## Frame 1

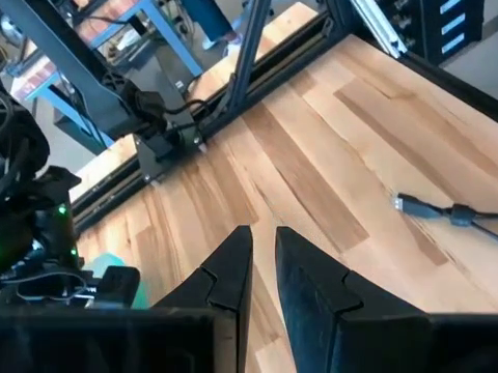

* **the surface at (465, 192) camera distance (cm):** 35.1
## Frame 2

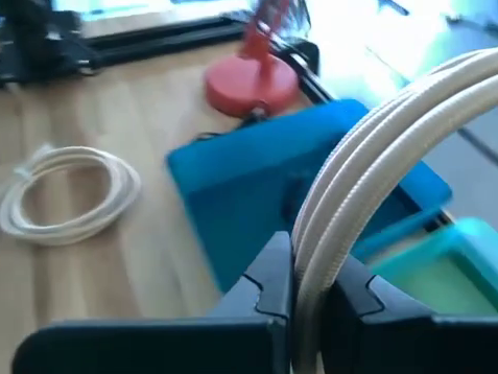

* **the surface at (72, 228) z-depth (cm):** 36.6
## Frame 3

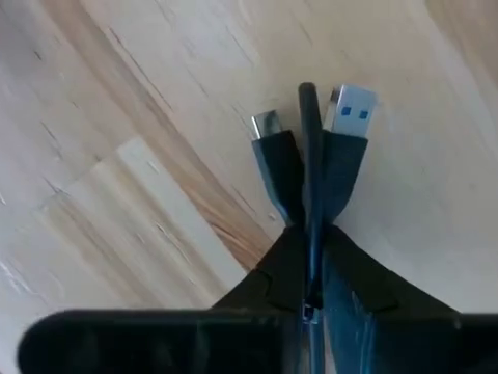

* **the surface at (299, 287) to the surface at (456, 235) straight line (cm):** 6.3
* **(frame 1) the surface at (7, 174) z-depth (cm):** 29.4
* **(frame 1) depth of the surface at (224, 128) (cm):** 58.1
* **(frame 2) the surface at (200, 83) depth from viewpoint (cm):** 56.2
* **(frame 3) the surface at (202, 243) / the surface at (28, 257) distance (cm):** 5.4
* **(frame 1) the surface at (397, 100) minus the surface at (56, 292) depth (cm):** 11.2
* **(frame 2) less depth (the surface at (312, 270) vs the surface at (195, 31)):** surface at (312, 270)
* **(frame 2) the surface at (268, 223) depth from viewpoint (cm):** 38.7
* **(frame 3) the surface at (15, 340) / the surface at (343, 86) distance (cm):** 12.7
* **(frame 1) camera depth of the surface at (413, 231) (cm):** 35.5
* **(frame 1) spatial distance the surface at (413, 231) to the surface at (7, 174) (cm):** 39.9
